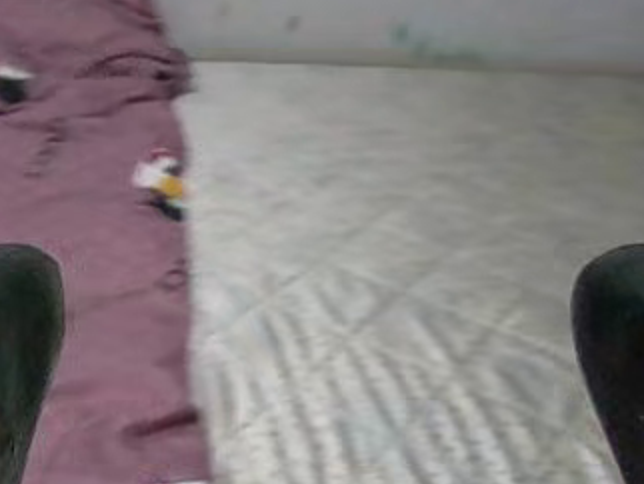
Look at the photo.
Prompt: Quick sanity check: the surface at column 79, row 105 more than 0.6 m out from the camera?
Response: Yes

Prompt: Quick sanity check: the surface at column 391, row 255 more than 0.4 m out from the camera?
Response: Yes

Prompt: Quick sanity check: the surface at column 169, row 75 more than 2 m out from the camera?
Response: No

Prompt: Quick sanity check: the surface at column 217, row 421 more than 0.4 m out from the camera?
Response: Yes

Prompt: Quick sanity check: the surface at column 519, row 231 more than 0.4 m out from the camera?
Response: Yes

Prompt: Quick sanity check: the surface at column 259, row 325 more than 0.5 m out from the camera?
Response: Yes

Prompt: what depth is the surface at column 623, row 355 at
Round it.
Response: Roughly 0.09 m

Prompt: Measure the surface at column 217, row 421 to the surface at column 169, row 75, straight line. Round it.
Response: Roughly 0.63 m

